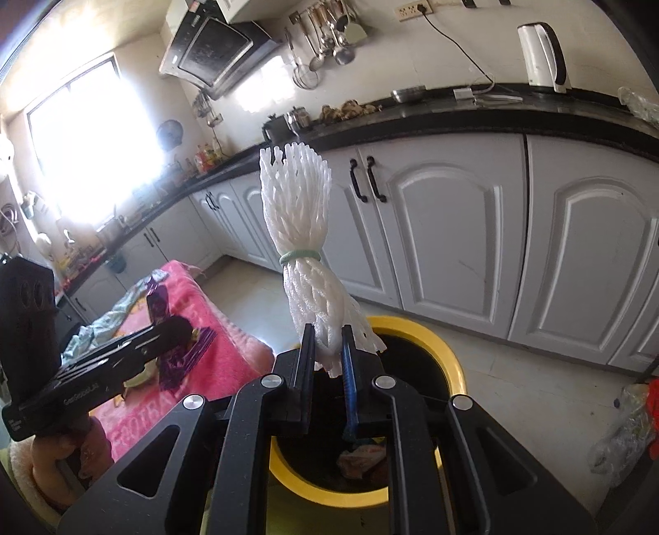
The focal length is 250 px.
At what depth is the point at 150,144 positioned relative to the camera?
5.682 feet

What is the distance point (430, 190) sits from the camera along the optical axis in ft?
1.686

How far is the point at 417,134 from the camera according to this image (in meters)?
0.438

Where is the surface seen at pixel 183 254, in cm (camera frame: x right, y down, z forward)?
(-111.7, -12.2, 173.6)

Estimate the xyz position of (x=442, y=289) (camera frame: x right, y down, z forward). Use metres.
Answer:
(0.337, 0.054, 0.687)

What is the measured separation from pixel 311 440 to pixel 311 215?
38.8cm

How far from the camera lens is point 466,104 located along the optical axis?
1.277 ft

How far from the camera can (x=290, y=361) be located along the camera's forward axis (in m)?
0.094

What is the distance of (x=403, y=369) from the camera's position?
37.1cm

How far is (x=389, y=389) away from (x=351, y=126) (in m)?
0.599

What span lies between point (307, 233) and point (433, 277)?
0.630m

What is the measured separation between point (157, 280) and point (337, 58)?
1.221 metres

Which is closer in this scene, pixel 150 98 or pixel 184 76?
pixel 184 76

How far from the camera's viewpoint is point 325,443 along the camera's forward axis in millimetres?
381

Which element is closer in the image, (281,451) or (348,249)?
(281,451)

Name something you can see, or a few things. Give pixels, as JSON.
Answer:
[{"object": "white foam fruit net", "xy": [304, 230]}]

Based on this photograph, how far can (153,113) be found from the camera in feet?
5.431
